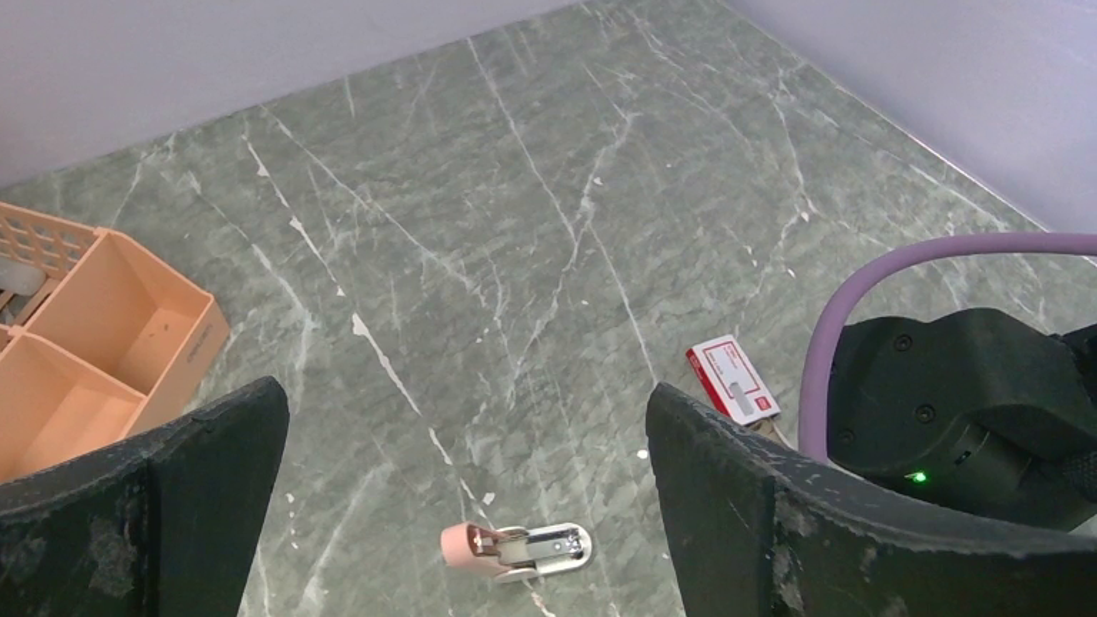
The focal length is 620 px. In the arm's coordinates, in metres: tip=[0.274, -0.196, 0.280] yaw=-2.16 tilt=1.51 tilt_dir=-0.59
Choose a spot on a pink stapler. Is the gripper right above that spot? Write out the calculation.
Pink stapler: at (514, 553)
Going straight down, the gripper lands at: (446, 608)
Error right in the image: about 0.039 m
Error up in the image: about 0.028 m
Image right, in the arm's axes = (cos(yaw), sin(yaw)) = (cos(-2.16), sin(-2.16)) = (-0.556, -0.831)
Image up, in the arm's axes = (-sin(yaw), cos(yaw)) = (0.831, -0.556)
Move = error right * image right + error up * image up = 0.039 * (-0.556, -0.831) + 0.028 * (0.831, -0.556) = (0.002, -0.048) m
New position = tip + move = (0.274, -0.196) + (0.002, -0.048) = (0.276, -0.244) m
Length of the move = sqrt(0.002^2 + (-0.048)^2) = 0.048 m
Lined up (within 0.02 m)? 0.048 >= 0.02, so no
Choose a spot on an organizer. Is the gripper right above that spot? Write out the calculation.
Organizer: at (84, 374)
Going straight down, the gripper lands at: (446, 608)
Error right in the image: about -0.231 m
Error up in the image: about 0.117 m
Image right, in the arm's axes = (cos(yaw), sin(yaw)) = (cos(-2.16), sin(-2.16)) = (-0.556, -0.831)
Image up, in the arm's axes = (-sin(yaw), cos(yaw)) = (0.831, -0.556)
Move = error right * image right + error up * image up = -0.231 * (-0.556, -0.831) + 0.117 * (0.831, -0.556) = (0.226, 0.127) m
New position = tip + move = (0.274, -0.196) + (0.226, 0.127) = (0.500, -0.069) m
Length of the move = sqrt(0.226^2 + 0.127^2) = 0.259 m
Lined up (within 0.02 m)? 0.259 >= 0.02, so no
